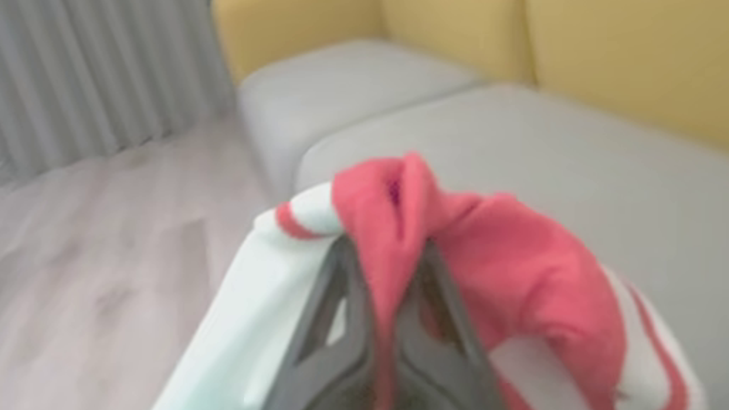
camera proximity the surface at [455, 149] vs the surface at [111, 159]: The surface at [455, 149]
the surface at [672, 248] z-depth: 739mm
line length the surface at [111, 159] to the surface at [677, 136]: 2803mm
the surface at [620, 213] vs the surface at [684, 308] closest: The surface at [684, 308]
the surface at [275, 0] vs the surface at [677, 136] closest: The surface at [677, 136]
Euclidean distance the surface at [275, 0] to the surface at [672, 248]: 2122mm
Euclidean distance the surface at [620, 213] to the surface at [455, 149]: 391mm
